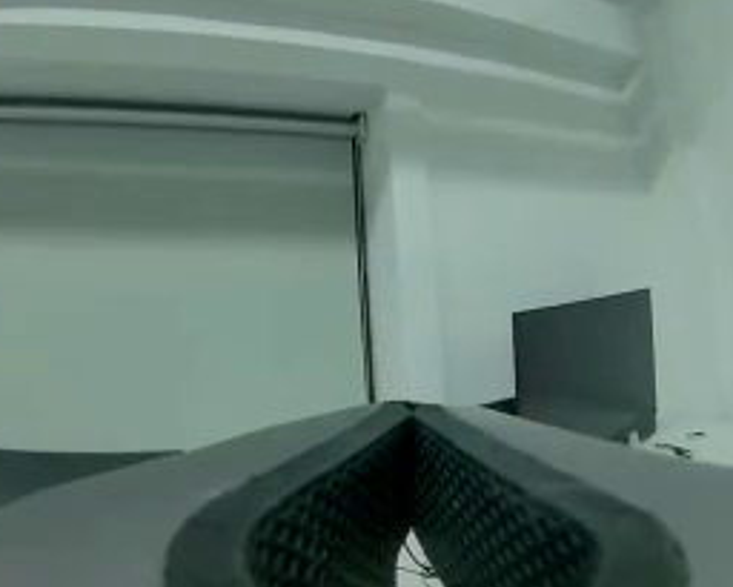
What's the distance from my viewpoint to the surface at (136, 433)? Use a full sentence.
The camera sees the surface at (136, 433) at a depth of 98.7 cm.
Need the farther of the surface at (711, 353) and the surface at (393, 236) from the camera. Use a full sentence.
In this photo, of the surface at (711, 353) and the surface at (393, 236), the more distant one is the surface at (711, 353).
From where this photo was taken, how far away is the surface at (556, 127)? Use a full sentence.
The surface at (556, 127) lies at roughly 121.2 cm from the camera.
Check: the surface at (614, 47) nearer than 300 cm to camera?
Yes
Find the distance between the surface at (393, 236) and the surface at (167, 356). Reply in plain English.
Straight-line distance, the surface at (393, 236) to the surface at (167, 356): 61.1 cm.
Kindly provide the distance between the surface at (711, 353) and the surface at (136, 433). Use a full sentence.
The real-world distance between the surface at (711, 353) and the surface at (136, 433) is approximately 169.0 cm.
